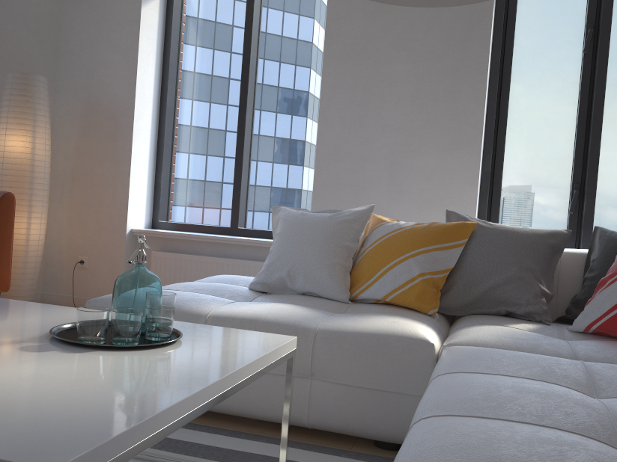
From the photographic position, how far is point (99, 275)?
459 centimetres

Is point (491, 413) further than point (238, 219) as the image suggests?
No

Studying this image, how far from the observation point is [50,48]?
466 cm

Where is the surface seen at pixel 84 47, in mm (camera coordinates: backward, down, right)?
(-4613, -1281, -1558)

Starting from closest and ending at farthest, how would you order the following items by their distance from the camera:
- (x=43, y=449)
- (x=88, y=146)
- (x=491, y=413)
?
(x=43, y=449), (x=491, y=413), (x=88, y=146)

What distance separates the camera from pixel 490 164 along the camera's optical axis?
4208 millimetres

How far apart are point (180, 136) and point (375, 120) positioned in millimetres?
1611

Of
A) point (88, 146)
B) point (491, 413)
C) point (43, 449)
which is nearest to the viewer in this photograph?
point (43, 449)

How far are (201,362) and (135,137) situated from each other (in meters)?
3.33

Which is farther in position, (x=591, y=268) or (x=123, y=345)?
(x=591, y=268)

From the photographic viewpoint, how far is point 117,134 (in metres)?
4.55

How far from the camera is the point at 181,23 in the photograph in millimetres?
4921

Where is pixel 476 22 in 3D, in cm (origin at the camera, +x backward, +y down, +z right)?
(-390, -122, 98)

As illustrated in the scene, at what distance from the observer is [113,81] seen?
179 inches

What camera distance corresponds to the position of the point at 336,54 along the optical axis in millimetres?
4126

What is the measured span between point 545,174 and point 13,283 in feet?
11.3

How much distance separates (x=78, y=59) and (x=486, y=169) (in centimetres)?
288

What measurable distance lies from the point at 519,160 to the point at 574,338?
6.70 ft

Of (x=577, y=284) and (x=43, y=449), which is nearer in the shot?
(x=43, y=449)

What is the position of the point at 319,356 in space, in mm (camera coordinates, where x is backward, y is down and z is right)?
(-2262, 430, 37)

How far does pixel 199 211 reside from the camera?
16.1 ft

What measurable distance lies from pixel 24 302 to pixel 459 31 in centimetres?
291

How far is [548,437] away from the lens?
46.8 inches
